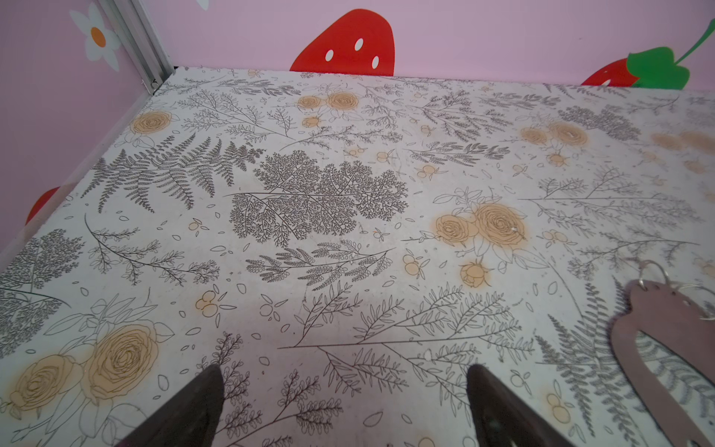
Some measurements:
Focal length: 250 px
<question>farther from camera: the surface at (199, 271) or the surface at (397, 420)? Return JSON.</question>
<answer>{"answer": "surface at (199, 271)"}</answer>
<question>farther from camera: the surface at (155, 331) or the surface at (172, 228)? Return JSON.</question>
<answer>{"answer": "surface at (172, 228)"}</answer>
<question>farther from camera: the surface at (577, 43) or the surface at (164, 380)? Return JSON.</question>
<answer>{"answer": "surface at (577, 43)"}</answer>
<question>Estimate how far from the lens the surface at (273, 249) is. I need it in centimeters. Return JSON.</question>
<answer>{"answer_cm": 19.3}</answer>
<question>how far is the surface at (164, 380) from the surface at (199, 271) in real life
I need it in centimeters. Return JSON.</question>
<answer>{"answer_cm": 6.5}</answer>
